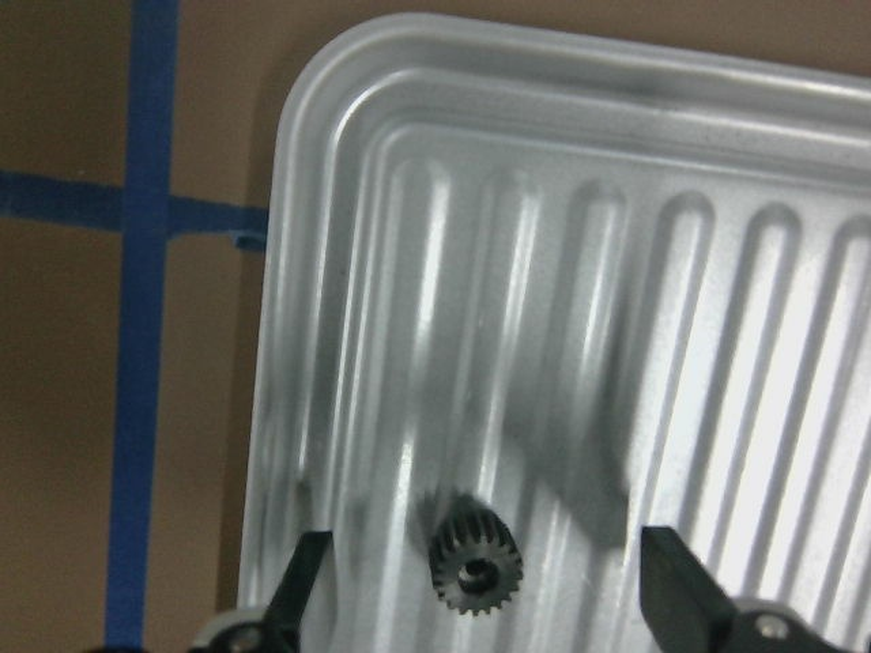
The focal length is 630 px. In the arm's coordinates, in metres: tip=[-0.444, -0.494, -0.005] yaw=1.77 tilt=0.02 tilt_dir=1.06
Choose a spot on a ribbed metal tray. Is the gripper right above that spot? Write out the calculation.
Ribbed metal tray: pixel (408, 42)
Where the gripper would land: (484, 554)
Offset right in the image ≈ -0.015 m
Offset up in the image ≈ 0.117 m
Image right, in the arm's axes = (cos(yaw), sin(yaw)) = (cos(1.77), sin(1.77)) = (-0.198, 0.980)
Image up, in the arm's axes = (-sin(yaw), cos(yaw)) = (-0.980, -0.198)
Move = offset right · image right + offset up · image up = -0.015 · (-0.198, 0.980) + 0.117 · (-0.980, -0.198) = (-0.112, -0.038) m
New position = tip + move = (-0.444, -0.494) + (-0.112, -0.038) = (-0.556, -0.532) m
Length of the move = √((-0.112)² + (-0.038)²) = 0.118 m
Lined up (within 0.02 m)? 0.118 ≥ 0.02, so no
